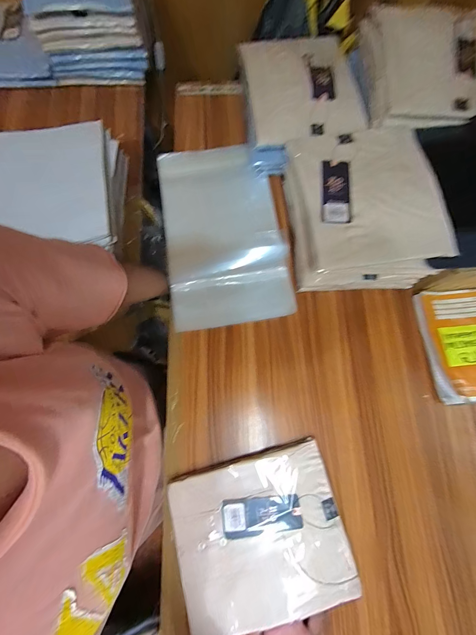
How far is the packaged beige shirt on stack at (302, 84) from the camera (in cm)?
49.9
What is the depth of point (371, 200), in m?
0.40
